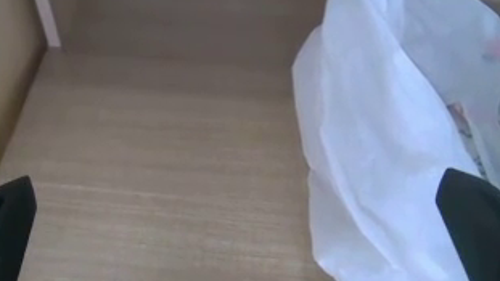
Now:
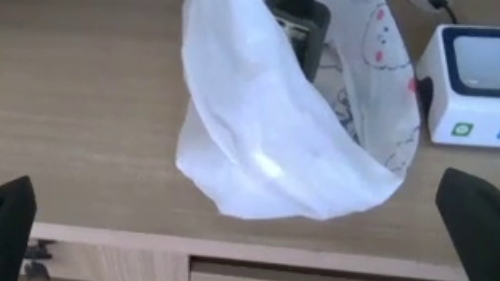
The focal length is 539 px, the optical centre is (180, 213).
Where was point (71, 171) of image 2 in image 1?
[189, 261]
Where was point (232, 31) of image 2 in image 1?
[387, 113]
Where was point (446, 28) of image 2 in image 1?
out of view
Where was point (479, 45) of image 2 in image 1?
out of view
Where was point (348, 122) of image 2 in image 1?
hidden
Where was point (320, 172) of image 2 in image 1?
hidden
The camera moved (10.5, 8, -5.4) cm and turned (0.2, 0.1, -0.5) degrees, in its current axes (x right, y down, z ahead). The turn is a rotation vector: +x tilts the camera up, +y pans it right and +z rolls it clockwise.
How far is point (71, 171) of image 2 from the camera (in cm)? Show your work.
In image 1: (189, 261)
Lens distortion: small
Corrected for the turn = (189, 261) rotated by (-0.2, -0.1, 0.5) degrees = (188, 263)
Disparity in x = 188 - 71 = 117 px
Pixels from centre = 188 - 180 = 8 px
Depth = (focal length · move right - pixels from centre · move ahead) / disparity = (539 · 10.5 - 8 · (-5.4)) / 117 = (5659.5 - (-43.2)) / 117 = 5702.7 / 117 = 48.7 cm
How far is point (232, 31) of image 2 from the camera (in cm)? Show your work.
In image 1: (387, 113)
Lens distortion: small
Corrected for the turn = (387, 113) rotated by (-0.2, -0.1, 0.5) degrees = (387, 117)
Disparity in x = 387 - 232 = 155 px
Pixels from centre = 387 - 180 = 207 px
Depth = (focal length · move right - pixels from centre · move ahead) / disparity = (539 · 10.5 - 207 · (-5.4)) / 155 = (5659.5 - (-1117.8)) / 155 = 6777.3 / 155 = 43.7 cm
